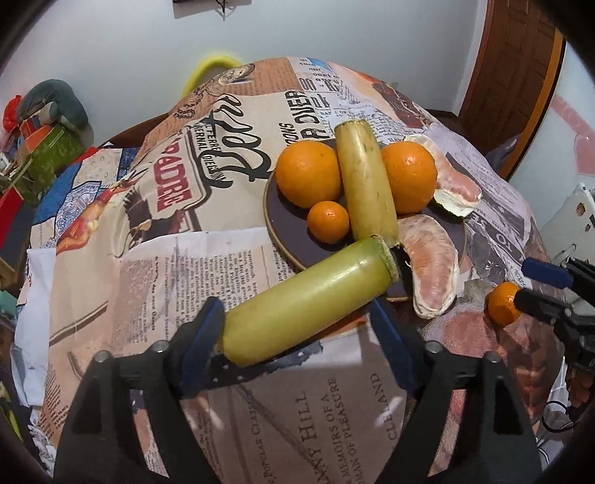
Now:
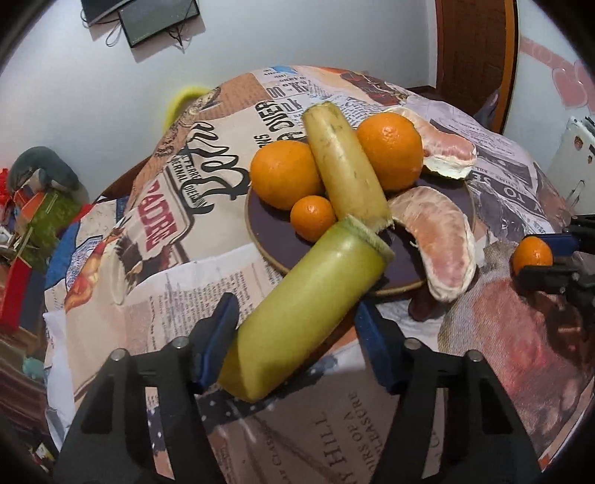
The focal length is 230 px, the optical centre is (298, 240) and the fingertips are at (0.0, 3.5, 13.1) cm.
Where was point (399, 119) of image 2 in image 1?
[423, 152]
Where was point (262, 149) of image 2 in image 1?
[290, 143]
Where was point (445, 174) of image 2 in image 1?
[448, 208]
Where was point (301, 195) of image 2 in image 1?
[322, 198]
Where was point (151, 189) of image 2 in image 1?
[170, 150]
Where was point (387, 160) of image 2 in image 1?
[404, 187]
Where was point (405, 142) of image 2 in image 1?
[424, 175]
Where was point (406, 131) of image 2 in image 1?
[427, 166]
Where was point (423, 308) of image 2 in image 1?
[405, 319]
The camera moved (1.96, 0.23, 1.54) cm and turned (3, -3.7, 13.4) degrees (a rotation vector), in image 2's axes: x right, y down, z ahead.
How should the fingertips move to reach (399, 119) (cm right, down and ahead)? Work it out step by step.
In image 1: (423, 152)
Lens distortion: too large to triangulate
Estimated depth ~ 14.6 cm
Right of the camera ~ 7.8 cm
Down from the camera ~ -9.3 cm
From the fingertips = (right, down, depth) - fingertips = (7.8, -9.3, 14.6) - (0.0, 3.5, 13.1) = (7.8, -12.8, 1.5) cm
Between the fingers? no
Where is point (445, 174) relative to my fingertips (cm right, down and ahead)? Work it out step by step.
In image 1: (448, 208)
Lens distortion: significant, but it mostly cancels in the depth
With the camera's turn undone = (448, 208) rotated by (-3, 3.7, -13.4) degrees = (458, 182)
Shift in x = 458 - 445 = 13 px
Pixels from centre = 458 - 298 = 160 px
Depth = (focal length * move right - pixels from centre * move ahead) / shift = (230 * 1.96 - 160 * 1.54) / 13 = (450.8 - 246.4) / 13 = 204.4 / 13 = 15.7 cm
Right of the camera ~ 12.3 cm
Down from the camera ~ -5.6 cm
From the fingertips = (right, down, depth) - fingertips = (12.3, -5.6, 15.7) - (0.0, 3.5, 13.1) = (12.3, -9.1, 2.6) cm
Between the fingers? no
